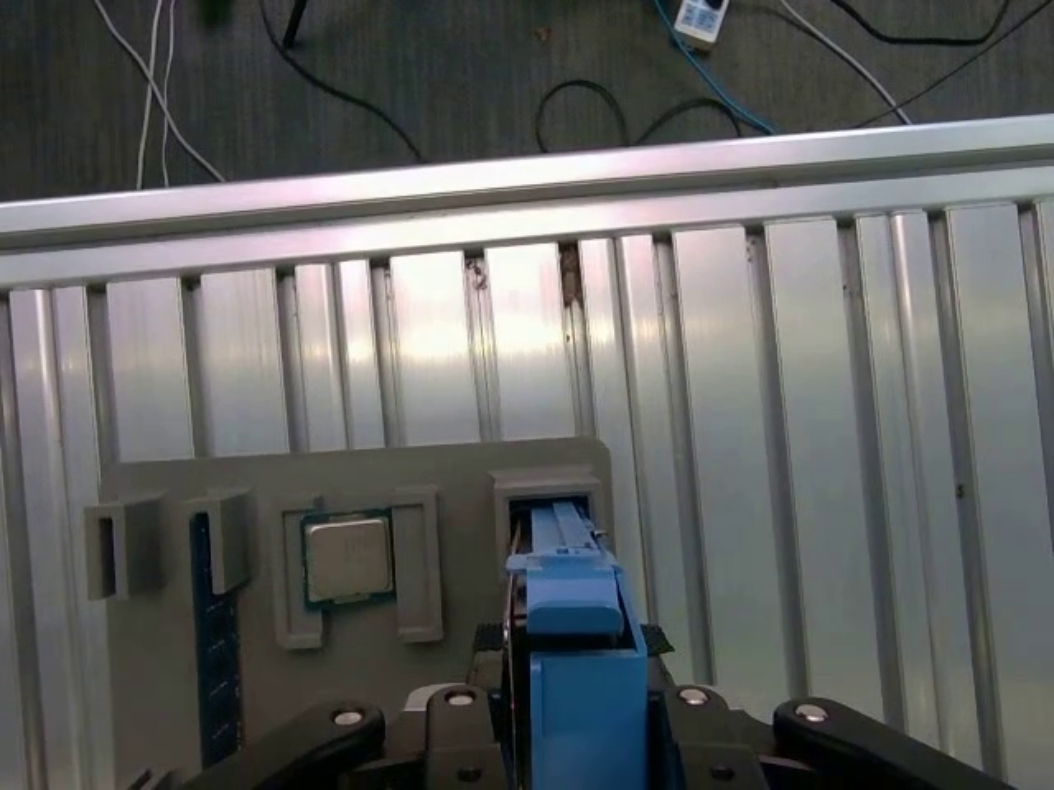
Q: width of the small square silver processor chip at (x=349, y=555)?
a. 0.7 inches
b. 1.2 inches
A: b. 1.2 inches
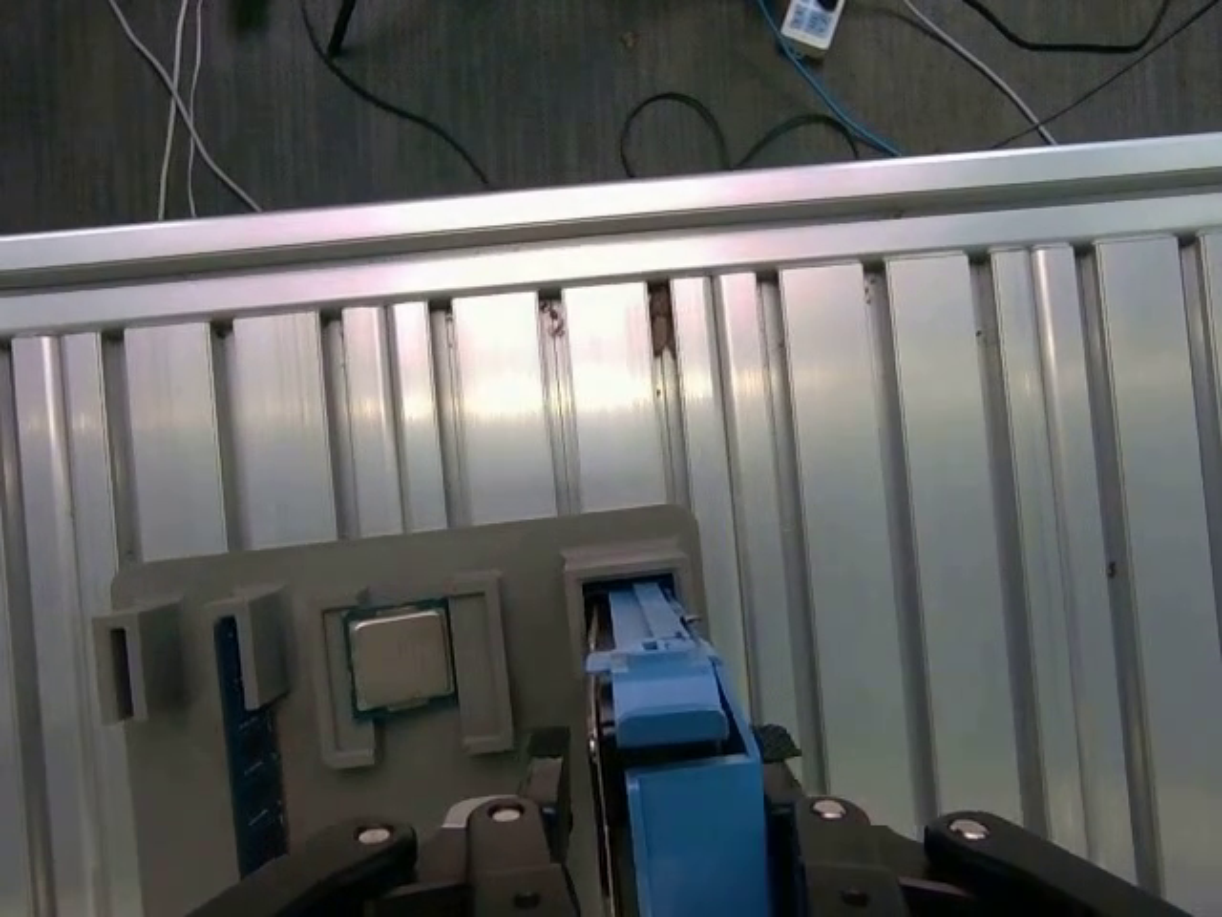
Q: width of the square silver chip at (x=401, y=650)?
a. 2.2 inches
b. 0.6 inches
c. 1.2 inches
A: c. 1.2 inches
